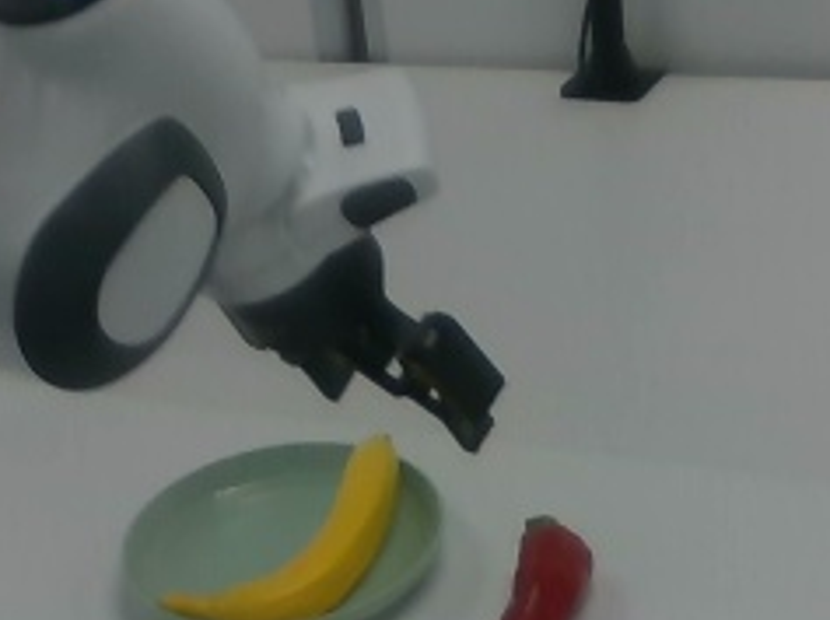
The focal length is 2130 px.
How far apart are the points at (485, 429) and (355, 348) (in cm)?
8.5
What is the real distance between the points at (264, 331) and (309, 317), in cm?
2.5
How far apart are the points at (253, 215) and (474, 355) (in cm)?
15.0
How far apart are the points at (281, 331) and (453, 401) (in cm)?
9.0
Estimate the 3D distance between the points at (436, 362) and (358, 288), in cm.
4.9
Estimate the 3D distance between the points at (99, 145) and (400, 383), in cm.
24.6
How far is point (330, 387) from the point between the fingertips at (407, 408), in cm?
4.5
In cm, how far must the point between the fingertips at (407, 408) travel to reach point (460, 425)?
5.5
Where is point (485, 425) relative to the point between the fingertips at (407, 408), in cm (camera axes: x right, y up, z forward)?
3.6, -1.1, -4.1
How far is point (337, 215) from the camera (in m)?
0.911
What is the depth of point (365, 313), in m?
0.975
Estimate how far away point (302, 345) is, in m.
0.975
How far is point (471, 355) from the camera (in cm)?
99.0
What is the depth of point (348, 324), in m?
0.972
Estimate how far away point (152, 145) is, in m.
0.822
